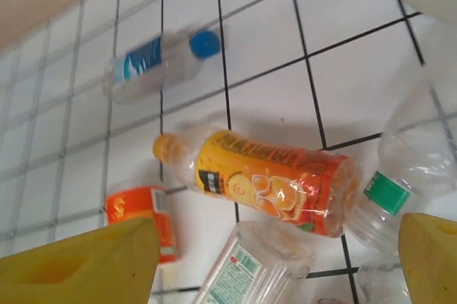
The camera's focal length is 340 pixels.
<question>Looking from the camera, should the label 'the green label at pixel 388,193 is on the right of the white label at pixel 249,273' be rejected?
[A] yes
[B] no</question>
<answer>[B]</answer>
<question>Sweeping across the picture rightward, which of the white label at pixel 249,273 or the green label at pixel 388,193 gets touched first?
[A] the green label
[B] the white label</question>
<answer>[B]</answer>
